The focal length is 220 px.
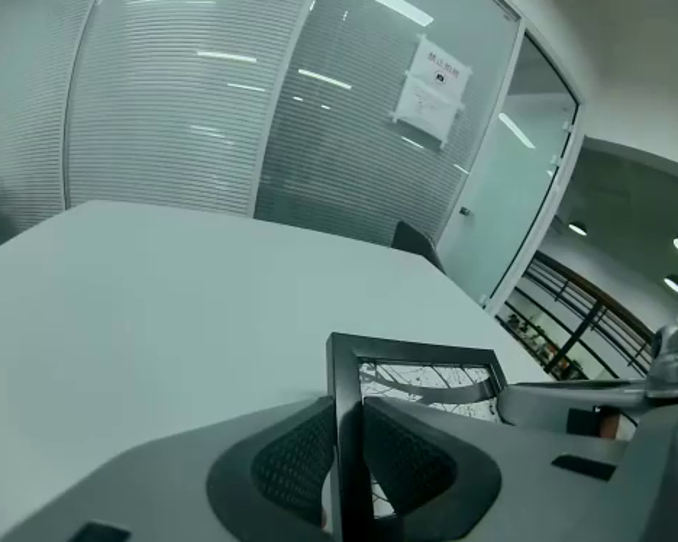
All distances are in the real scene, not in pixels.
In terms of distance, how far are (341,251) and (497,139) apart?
5.365ft

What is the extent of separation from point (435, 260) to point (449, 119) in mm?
920

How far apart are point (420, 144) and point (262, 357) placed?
1.28 meters

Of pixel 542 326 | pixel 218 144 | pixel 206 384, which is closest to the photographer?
pixel 206 384

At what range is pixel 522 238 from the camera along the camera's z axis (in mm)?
1672

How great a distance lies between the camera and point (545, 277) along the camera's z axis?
7.226ft

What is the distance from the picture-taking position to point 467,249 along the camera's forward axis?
213.9 centimetres

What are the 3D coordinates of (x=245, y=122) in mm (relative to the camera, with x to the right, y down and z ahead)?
(-416, -673, 860)

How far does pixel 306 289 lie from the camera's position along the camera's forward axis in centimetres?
32.0

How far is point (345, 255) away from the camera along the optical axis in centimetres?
48.8

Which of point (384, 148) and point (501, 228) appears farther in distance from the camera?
point (501, 228)

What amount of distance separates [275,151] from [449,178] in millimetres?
984

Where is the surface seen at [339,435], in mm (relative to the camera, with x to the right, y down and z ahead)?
(0, 82, 92)

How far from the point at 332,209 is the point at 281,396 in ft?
3.54

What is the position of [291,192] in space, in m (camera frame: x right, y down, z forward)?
(-0.233, -0.395, 1.061)

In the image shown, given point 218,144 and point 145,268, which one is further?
point 218,144

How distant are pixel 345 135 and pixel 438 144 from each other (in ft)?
1.73

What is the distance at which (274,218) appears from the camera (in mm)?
1103

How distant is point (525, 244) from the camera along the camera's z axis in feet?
5.47

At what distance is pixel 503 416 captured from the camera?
11.7cm

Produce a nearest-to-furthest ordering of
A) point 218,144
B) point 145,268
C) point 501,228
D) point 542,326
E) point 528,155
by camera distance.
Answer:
point 145,268 → point 218,144 → point 528,155 → point 501,228 → point 542,326

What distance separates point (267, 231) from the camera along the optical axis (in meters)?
0.49

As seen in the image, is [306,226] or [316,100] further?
[306,226]
